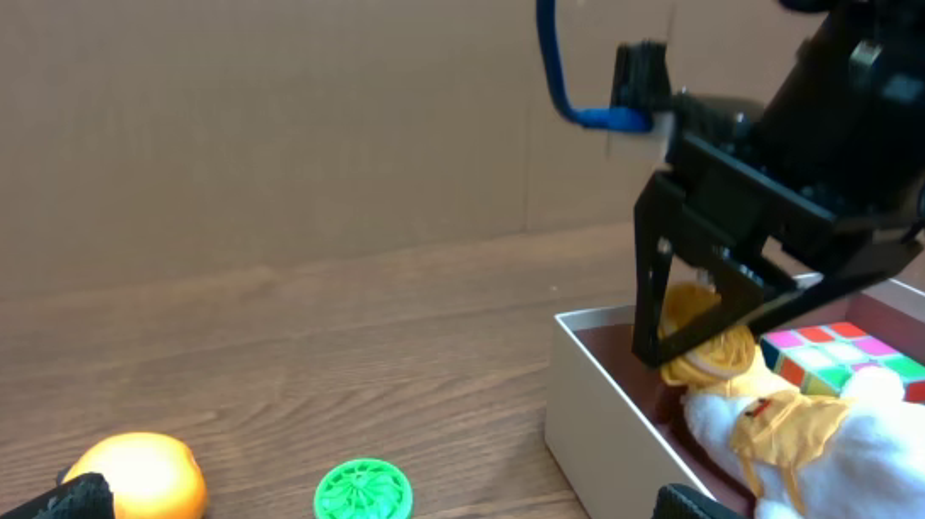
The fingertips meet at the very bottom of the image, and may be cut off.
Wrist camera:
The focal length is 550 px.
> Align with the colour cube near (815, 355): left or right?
Right
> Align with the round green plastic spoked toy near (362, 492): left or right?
Left
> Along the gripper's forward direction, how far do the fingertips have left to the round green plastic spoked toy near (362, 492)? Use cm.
14.5 cm
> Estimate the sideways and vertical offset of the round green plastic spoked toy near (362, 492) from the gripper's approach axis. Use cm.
1.1 cm left, 14.1 cm down
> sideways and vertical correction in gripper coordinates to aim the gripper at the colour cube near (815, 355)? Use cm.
23.8 cm right, 8.4 cm down
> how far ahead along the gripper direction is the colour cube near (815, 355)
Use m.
0.188 m
